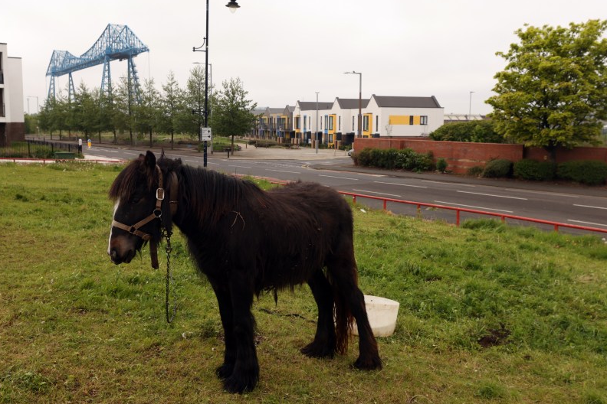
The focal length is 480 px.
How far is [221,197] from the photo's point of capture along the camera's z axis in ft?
14.0

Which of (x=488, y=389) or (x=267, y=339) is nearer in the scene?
(x=488, y=389)

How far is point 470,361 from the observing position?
17.0ft

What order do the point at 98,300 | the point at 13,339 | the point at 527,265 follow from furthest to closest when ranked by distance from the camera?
the point at 527,265
the point at 98,300
the point at 13,339

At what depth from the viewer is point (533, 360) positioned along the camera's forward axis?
17.1 feet

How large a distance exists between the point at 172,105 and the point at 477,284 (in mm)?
56424

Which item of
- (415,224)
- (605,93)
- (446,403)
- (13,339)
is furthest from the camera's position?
(605,93)

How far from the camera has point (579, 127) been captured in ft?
83.2

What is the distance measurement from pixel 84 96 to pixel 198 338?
236ft

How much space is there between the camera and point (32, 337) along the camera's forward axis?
5.13 m

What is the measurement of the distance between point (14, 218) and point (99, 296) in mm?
5963

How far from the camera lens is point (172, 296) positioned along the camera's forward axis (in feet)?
21.3

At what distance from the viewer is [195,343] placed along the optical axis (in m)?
5.20

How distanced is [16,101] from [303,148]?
38.8 metres

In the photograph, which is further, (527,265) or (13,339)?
(527,265)

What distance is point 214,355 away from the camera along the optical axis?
498 centimetres

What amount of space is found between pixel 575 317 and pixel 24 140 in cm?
4911

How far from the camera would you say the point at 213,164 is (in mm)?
37620

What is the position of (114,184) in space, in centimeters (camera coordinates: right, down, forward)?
(-157, -14, 396)

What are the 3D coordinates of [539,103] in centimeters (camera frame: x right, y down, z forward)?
(1304, -546, 2630)

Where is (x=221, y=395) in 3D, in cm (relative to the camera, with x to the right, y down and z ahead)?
(-71, 169, 423)

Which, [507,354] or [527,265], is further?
[527,265]

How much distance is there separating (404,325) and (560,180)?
2510 cm
